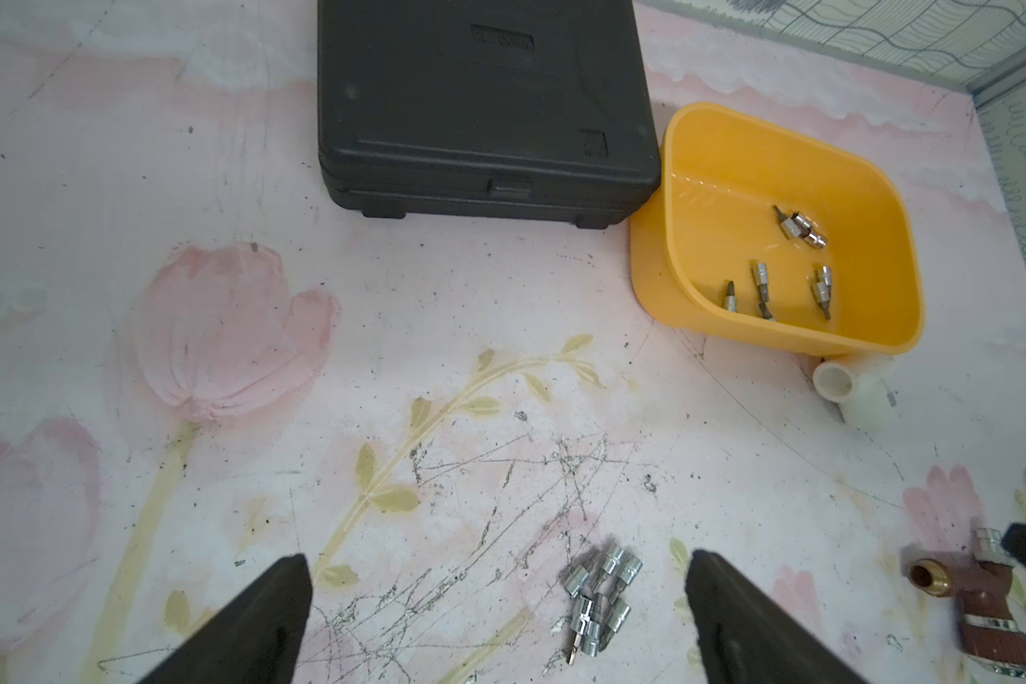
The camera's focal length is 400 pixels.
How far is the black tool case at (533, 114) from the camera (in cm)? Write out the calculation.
Physical size ≈ 22.2 cm
Edge pixels: (318, 114), (650, 114)
Apparent size = 650 − 318 = 332 px
Distance = focal length × physical size / apparent size = 400 × 22.2 / 332 = 26.7 cm
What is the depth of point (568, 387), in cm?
30.0
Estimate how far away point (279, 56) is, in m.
0.292
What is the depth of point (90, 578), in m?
0.206
